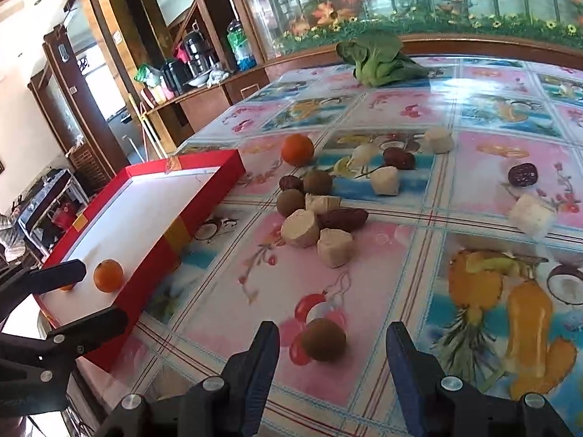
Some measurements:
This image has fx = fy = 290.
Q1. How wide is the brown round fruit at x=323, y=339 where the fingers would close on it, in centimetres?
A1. 2.3 centimetres

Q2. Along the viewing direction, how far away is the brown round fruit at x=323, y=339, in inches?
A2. 5.3 inches

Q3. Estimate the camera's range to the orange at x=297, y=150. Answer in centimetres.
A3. 26.6 centimetres

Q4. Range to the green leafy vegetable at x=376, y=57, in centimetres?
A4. 38.5 centimetres

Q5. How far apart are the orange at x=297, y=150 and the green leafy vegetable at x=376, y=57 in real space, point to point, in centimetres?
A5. 26.8 centimetres

